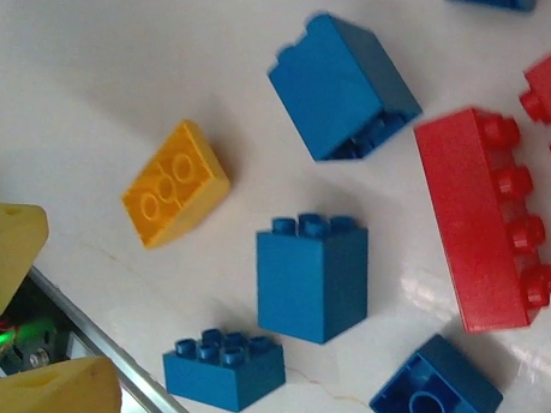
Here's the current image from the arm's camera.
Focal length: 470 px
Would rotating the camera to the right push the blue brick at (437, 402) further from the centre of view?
No
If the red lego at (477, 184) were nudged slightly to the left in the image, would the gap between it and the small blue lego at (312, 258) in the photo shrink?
Yes
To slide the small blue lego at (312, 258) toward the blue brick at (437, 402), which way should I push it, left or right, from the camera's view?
Right
